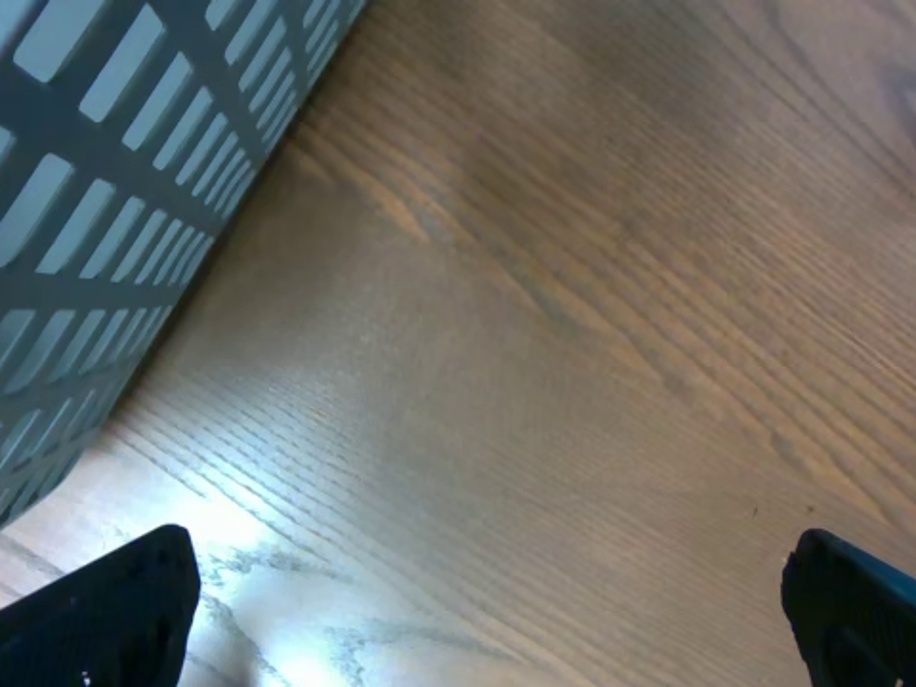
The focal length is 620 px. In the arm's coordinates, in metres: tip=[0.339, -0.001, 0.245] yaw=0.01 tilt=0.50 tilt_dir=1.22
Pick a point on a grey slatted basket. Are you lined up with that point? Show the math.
Grey slatted basket: pixel (44, 237)
Going straight down, the gripper lands at: (399, 408)
Error right in the picture ~ -0.091 m
Error up in the picture ~ 0.058 m
Picture right, in the arm's axes = (cos(yaw), sin(yaw)) = (cos(0.01), sin(0.01)) = (1.000, 0.010)
Picture up, in the arm's axes = (-sin(yaw), cos(yaw)) = (-0.010, 1.000)
Move = error right * picture right + error up * picture up = -0.091 * (1.000, 0.010) + 0.058 * (-0.010, 1.000) = (-0.092, 0.057) m
New position = tip + move = (0.339, -0.001) + (-0.092, 0.057) = (0.247, 0.056) m
Distance to move = sqrt((-0.092)**2 + 0.057**2) = 0.108 m
Lined up (within 0.02 m)? 0.108 >= 0.02, so no
